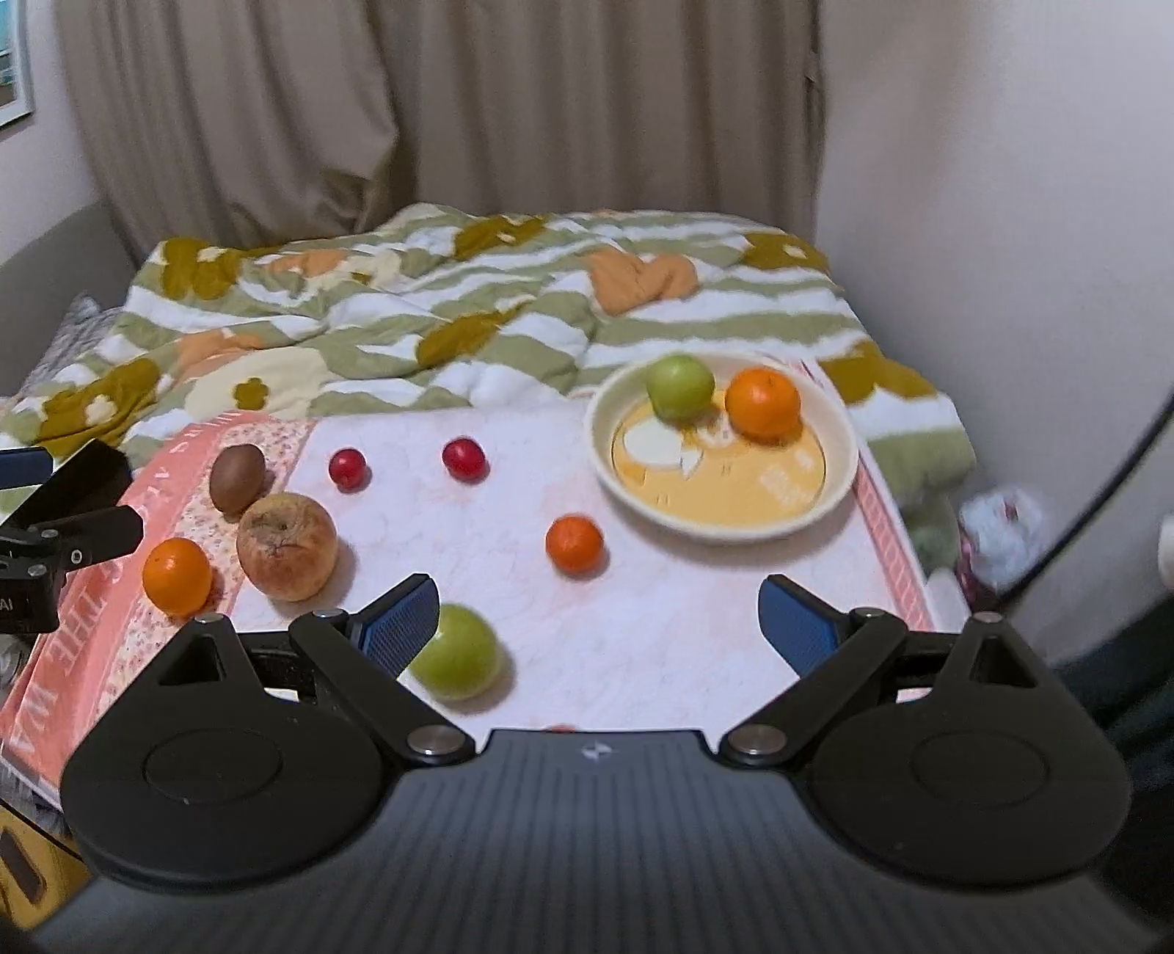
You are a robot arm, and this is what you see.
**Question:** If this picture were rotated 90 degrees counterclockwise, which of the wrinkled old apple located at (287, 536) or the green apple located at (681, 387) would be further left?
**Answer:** The green apple

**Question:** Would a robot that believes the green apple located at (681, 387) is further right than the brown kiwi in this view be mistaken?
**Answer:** No

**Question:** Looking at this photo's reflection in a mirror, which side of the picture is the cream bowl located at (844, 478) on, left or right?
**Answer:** Left

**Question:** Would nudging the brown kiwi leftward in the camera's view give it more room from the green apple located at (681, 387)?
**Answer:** Yes

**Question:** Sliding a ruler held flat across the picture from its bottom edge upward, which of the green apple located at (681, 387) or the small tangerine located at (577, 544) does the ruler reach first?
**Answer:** The small tangerine

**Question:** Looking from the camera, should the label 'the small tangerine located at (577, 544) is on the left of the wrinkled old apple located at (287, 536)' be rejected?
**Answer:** Yes

